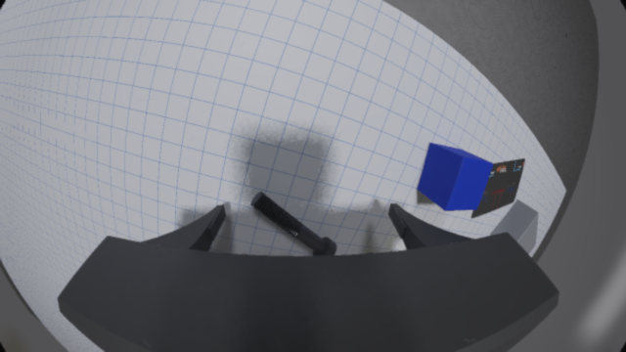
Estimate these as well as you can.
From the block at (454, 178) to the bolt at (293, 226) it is 9 cm.
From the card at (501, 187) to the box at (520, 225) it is 6 cm.
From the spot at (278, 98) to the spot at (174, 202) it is 9 cm.
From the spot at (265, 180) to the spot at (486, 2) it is 145 cm.
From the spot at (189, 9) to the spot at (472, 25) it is 125 cm.
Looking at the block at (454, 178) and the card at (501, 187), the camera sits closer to the block.
